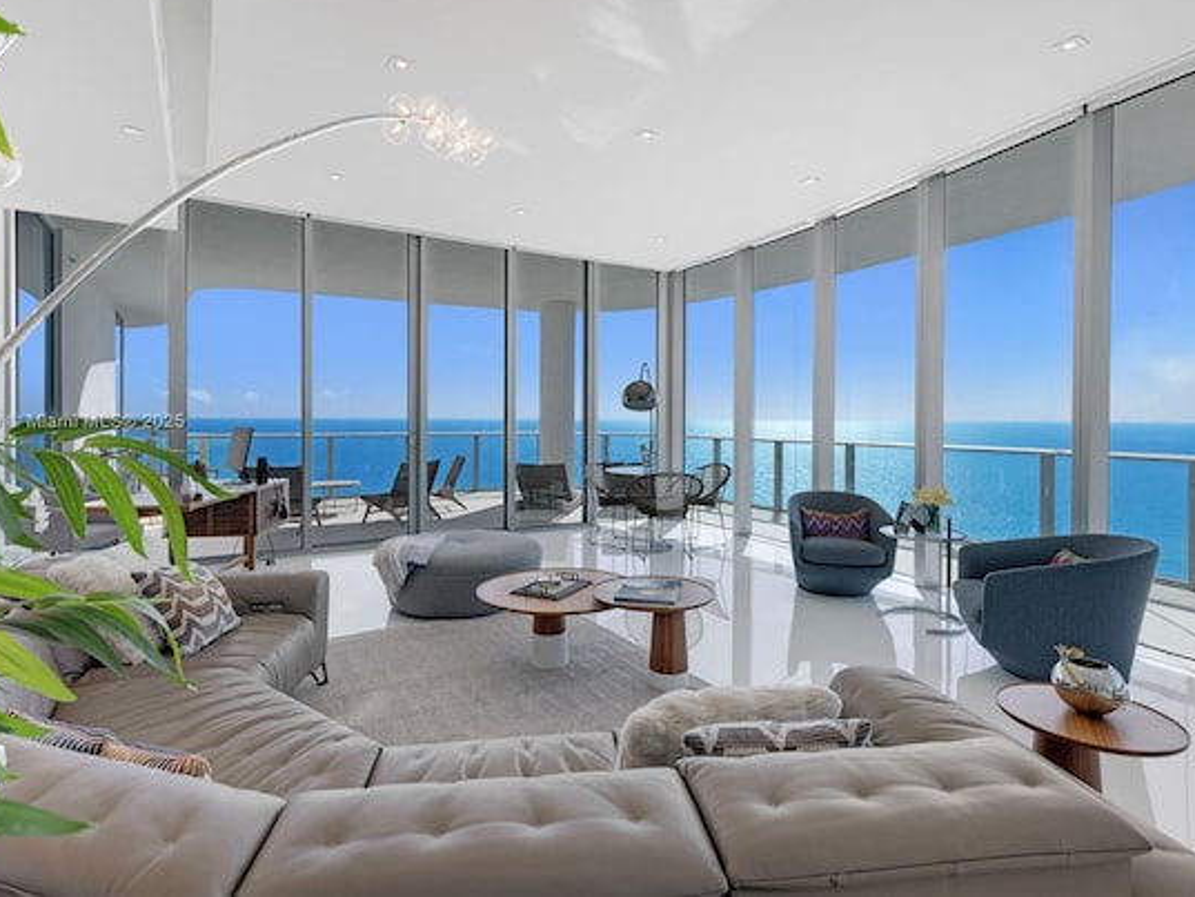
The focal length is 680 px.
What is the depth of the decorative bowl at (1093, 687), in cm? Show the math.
Edge pixels: (1052, 684), (1126, 684)
True span ~ 20.5 cm
Apparent span = 1126 - 1052 = 74 px
Depth = focal length * true span / apparent span = 680 * 20.5 / 74 = 188.4 cm
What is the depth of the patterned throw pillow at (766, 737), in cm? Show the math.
Edge pixels: (681, 742), (872, 733)
True span ~ 39.0 cm
Apparent span = sqrt((872 - 681)**2 + (742 - 733)**2) = 191 px
Depth = focal length * true span / apparent span = 680 * 39.0 / 191 = 138.8 cm
